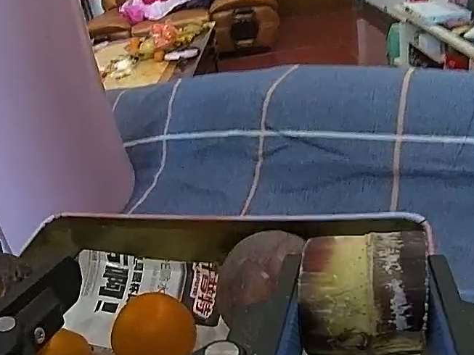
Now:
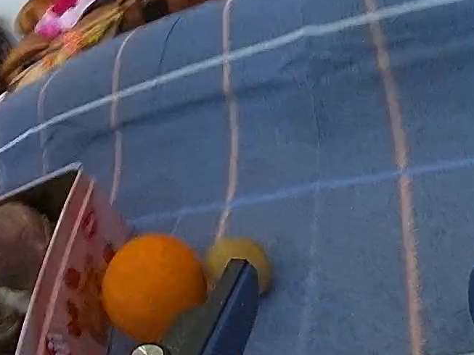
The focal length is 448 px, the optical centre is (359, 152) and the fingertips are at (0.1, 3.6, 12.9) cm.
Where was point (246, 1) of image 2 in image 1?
out of view
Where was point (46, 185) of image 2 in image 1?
[354, 223]
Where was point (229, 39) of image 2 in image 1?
out of view
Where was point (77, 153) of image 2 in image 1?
[324, 183]
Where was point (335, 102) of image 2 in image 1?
out of view
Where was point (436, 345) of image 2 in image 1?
out of view
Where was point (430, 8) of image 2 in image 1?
out of view
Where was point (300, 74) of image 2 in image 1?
out of view
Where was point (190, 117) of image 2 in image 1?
out of view
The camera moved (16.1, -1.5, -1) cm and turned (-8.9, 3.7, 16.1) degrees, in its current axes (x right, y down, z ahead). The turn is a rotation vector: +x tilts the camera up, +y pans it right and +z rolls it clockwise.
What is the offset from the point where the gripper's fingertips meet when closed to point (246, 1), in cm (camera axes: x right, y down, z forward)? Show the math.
Match in image 1: out of view, so can't triangulate
Depth by eye ≈ 26.0 cm
Right of the camera ≈ -7.0 cm
Down from the camera ≈ -9.4 cm
From the fingertips = (right, down, depth) - fingertips = (-7.0, -9.4, 26.0) - (0.1, 3.6, 12.9) = (-7.1, -13.0, 13.1) cm
Between the fingers? no
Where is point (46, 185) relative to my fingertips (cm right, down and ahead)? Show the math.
Match in image 1: (354, 223)
Lens distortion: too large to triangulate
Depth by eye ≈ 20.5 cm
Right of the camera ≈ -17.5 cm
Down from the camera ≈ 1.8 cm
From the fingertips = (right, down, depth) - fingertips = (-17.5, 1.8, 20.5) - (0.1, 3.6, 12.9) = (-17.6, -1.8, 7.6) cm
Between the fingers? no
